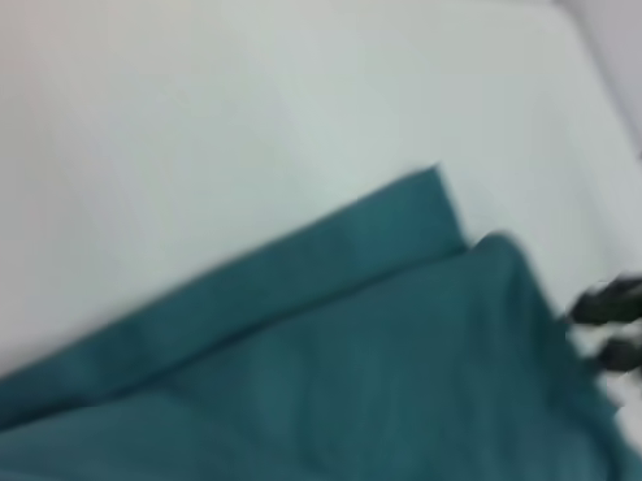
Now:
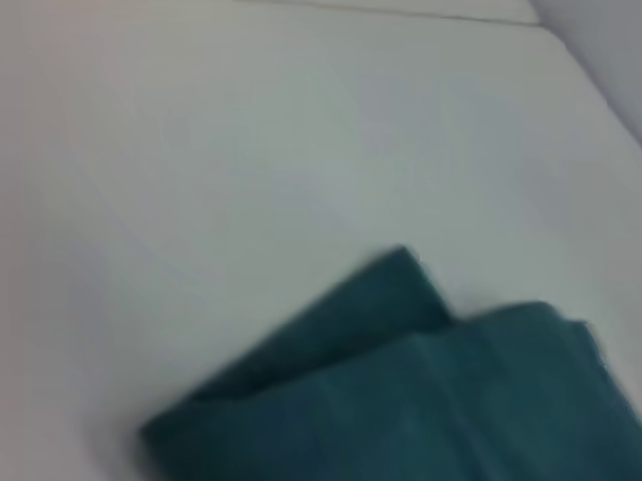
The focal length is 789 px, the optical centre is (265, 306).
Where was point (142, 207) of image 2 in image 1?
[210, 143]
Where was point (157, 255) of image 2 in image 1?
[219, 180]
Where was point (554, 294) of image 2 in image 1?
[517, 239]
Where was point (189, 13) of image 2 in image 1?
out of view
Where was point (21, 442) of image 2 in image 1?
[130, 298]
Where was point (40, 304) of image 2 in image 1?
[142, 208]
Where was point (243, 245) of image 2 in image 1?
[280, 178]
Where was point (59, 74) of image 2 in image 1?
[155, 34]
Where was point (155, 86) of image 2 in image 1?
[223, 47]
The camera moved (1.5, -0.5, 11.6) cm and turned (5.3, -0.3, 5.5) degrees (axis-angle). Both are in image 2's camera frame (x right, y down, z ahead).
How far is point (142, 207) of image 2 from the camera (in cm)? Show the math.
In image 1: (210, 143)
Lens distortion: small
With the camera's turn undone = (210, 143) rotated by (-5.3, 0.3, -5.5) degrees = (203, 224)
Parallax in x = 203 - 142 = 61 px
Pixels from centre = 203 - 265 = -62 px
Depth = (focal length × move right - pixels from centre × move ahead) / parallax = (789 × 1.5 - (-62) × 11.6) / 61 = (1183.5 - (-719.2)) / 61 = 1902.7 / 61 = 31.2 cm
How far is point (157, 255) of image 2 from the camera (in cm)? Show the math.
In image 1: (219, 180)
Lens distortion: small
With the camera's turn undone = (219, 180) rotated by (-5.3, 0.3, -5.5) degrees = (215, 259)
Parallax in x = 215 - 157 = 58 px
Pixels from centre = 215 - 265 = -50 px
Depth = (focal length × move right - pixels from centre × move ahead) / parallax = (789 × 1.5 - (-50) × 11.6) / 58 = (1183.5 - (-580)) / 58 = 1763.5 / 58 = 30.4 cm
